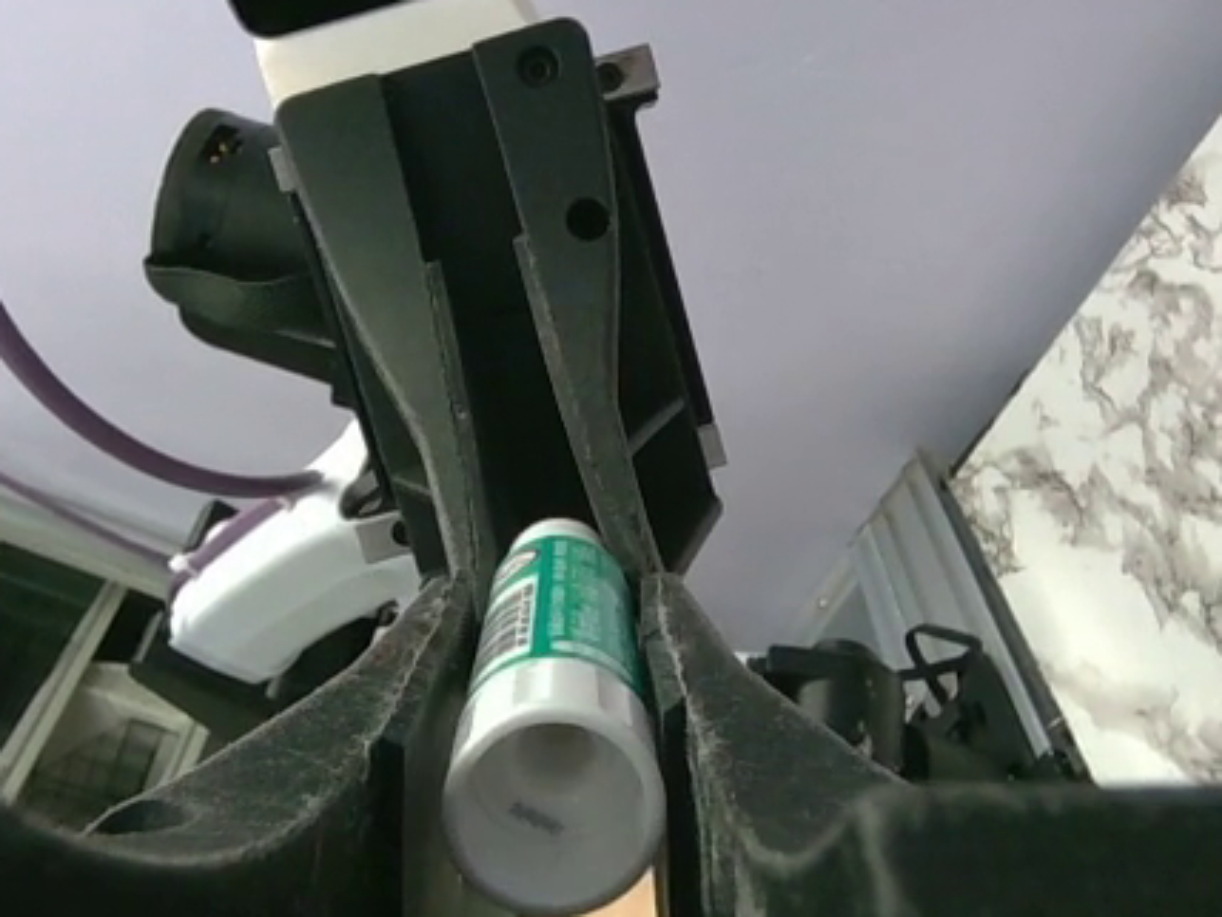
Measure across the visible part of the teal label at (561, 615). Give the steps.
Physical span ≈ 1.6 cm
Edge pixels: (492, 612), (631, 619)
Span in pixels = √((631 − 492)² + (619 − 612)²) = 139 px
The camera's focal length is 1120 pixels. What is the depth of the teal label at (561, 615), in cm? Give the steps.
Depth = focal length × physical span ÷ span in pixels = 1120 × 1.6 ÷ 139 = 12.9 cm
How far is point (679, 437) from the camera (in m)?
0.225
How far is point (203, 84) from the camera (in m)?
0.639
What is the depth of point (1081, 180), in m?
0.687
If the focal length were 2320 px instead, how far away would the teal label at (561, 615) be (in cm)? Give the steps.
Depth = focal length × physical span ÷ span in pixels = 2320 × 1.6 ÷ 139 = 26.7 cm
